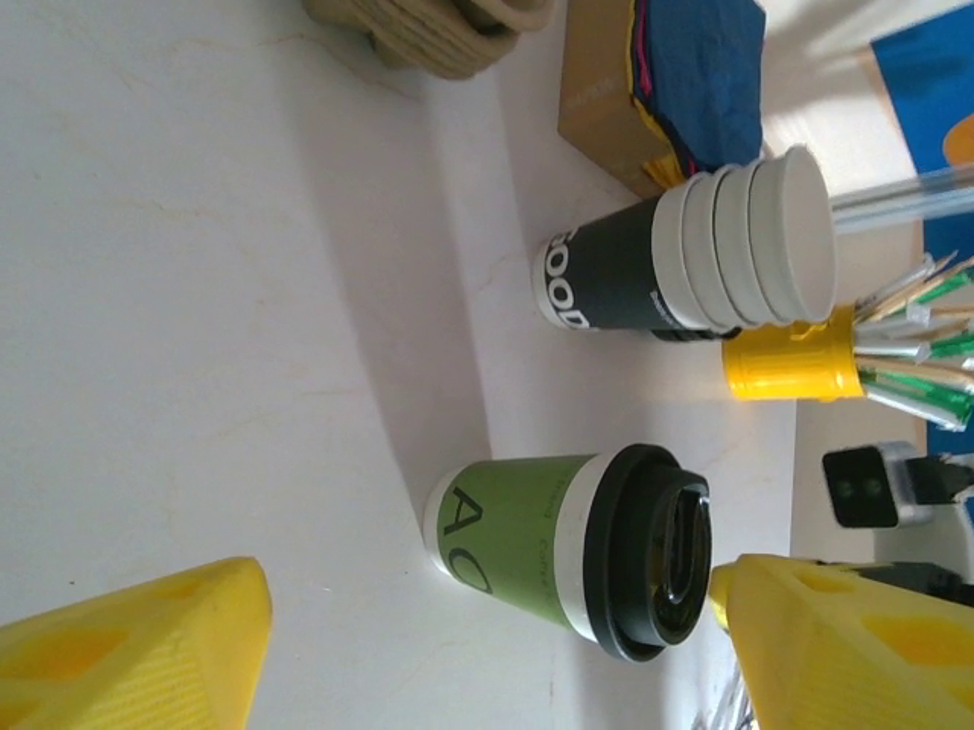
**If grasping right here misses the black lid at x=647, y=531, was the gripper too far to the right or left in the camera view?**
left

**Where should a highlight box go to cover the black lid at x=647, y=531, left or right?**
right

